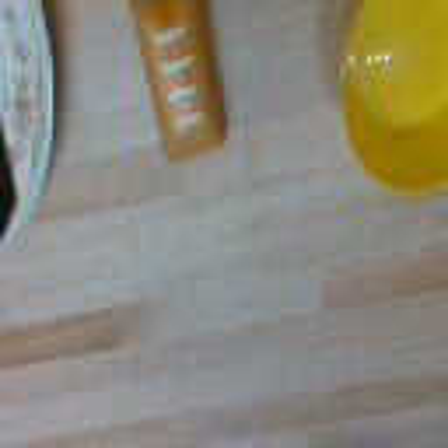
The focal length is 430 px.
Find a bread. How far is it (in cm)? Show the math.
Pixel: (180, 75)
Opposite edges: (147, 82), (216, 67)
Span in pixels = √((216 - 147)² + (82 - 67)²) = 71 px
Real span ≈ 5.1 cm
Depth = focal length × real span / span in pixels = 430 × 5.1 / 71 = 30.9 cm
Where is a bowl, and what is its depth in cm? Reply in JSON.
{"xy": [400, 96], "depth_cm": 33.8}
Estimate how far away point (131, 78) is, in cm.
33.6
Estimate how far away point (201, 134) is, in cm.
32.8
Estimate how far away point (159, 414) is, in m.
0.45
